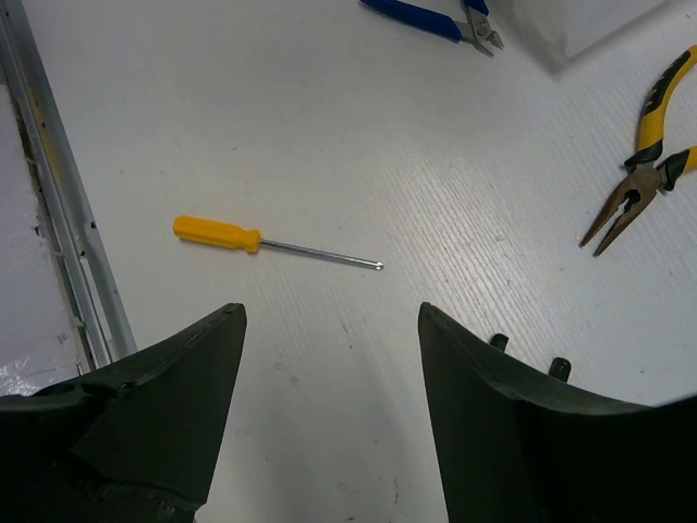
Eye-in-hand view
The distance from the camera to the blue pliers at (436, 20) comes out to 33.0 centimetres.
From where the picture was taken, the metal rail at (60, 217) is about 37.0 centimetres away.
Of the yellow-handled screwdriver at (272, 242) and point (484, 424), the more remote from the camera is the yellow-handled screwdriver at (272, 242).
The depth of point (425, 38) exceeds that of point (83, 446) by 27.8 centimetres.
